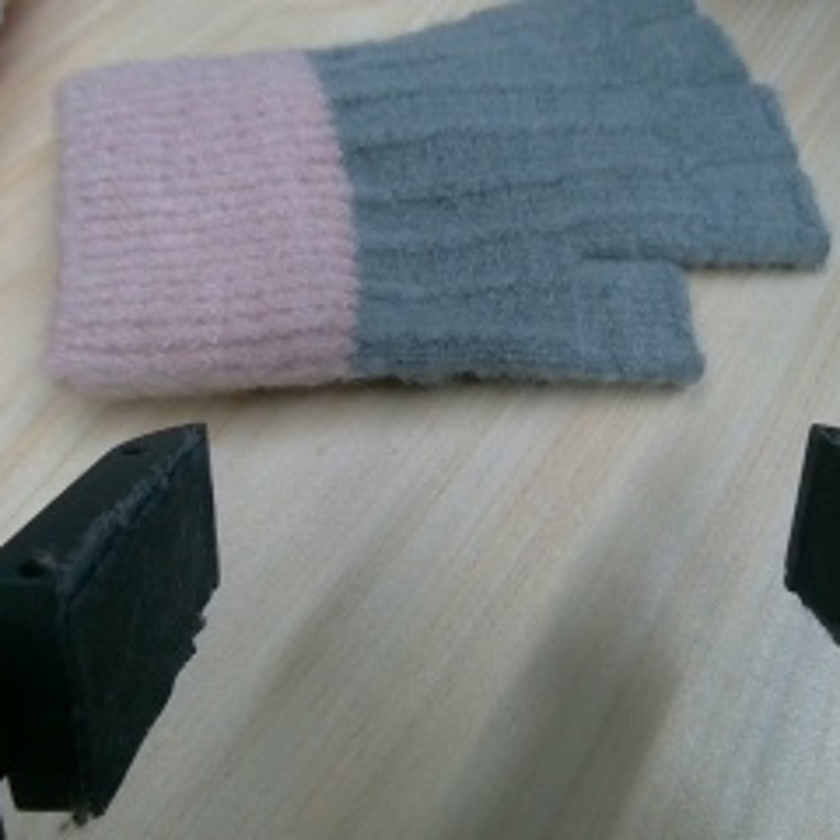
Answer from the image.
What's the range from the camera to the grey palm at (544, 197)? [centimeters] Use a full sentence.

Seen from the camera, the grey palm at (544, 197) lies at a depth of 15.5 cm.

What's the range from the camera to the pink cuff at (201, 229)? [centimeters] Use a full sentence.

Seen from the camera, the pink cuff at (201, 229) lies at a depth of 14.4 cm.

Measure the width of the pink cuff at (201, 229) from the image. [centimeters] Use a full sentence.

The breadth of the pink cuff at (201, 229) is about 5.6 cm.

